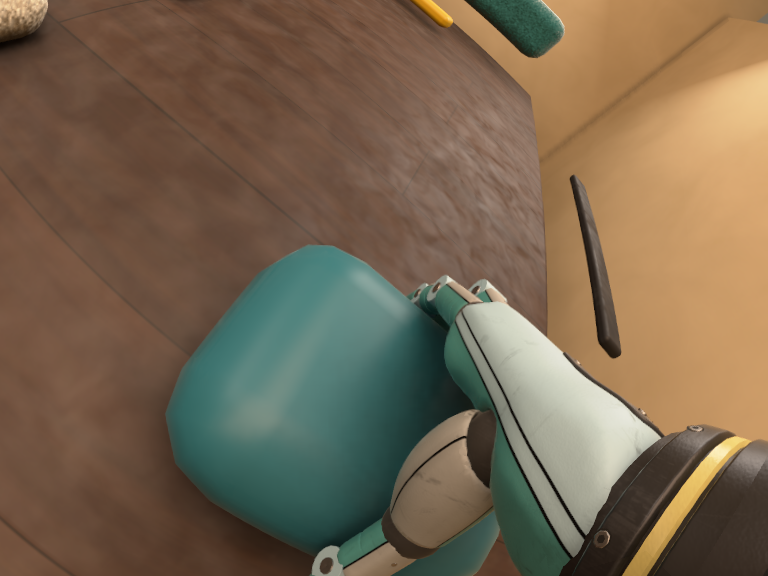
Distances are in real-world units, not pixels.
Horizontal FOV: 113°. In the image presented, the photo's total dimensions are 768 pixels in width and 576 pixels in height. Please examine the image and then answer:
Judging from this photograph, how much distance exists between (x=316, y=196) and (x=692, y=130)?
1.48 metres

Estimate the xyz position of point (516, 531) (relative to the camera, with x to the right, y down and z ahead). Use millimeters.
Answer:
(28, 52, 68)

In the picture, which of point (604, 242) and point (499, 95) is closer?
point (499, 95)

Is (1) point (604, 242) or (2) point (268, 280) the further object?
(1) point (604, 242)

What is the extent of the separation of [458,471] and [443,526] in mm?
21

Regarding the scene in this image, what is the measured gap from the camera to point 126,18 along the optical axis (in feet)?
0.85

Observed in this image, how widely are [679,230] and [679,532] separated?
1161 millimetres

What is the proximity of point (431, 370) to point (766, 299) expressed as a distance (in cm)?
84.5

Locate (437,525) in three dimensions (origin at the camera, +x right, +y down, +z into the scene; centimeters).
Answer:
(1.5, 6.6, 9.4)

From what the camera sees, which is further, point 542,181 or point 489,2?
point 542,181

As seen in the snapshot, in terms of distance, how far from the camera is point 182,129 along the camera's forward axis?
0.25 meters

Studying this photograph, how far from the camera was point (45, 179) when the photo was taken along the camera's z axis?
165 millimetres

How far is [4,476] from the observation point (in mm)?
97

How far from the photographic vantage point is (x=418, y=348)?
0.560ft

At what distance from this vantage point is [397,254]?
0.33m

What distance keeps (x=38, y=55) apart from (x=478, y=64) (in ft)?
3.76

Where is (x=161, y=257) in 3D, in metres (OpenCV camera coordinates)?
(-0.129, -0.018, 0.199)

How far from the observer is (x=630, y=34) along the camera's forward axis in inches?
56.46

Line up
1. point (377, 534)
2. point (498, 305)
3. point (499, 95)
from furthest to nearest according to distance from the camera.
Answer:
point (499, 95) → point (498, 305) → point (377, 534)

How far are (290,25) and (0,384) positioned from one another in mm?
518

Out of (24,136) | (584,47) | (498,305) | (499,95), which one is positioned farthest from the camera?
(584,47)

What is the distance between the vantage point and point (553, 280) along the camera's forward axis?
1.27m

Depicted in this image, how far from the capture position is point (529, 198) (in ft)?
2.10
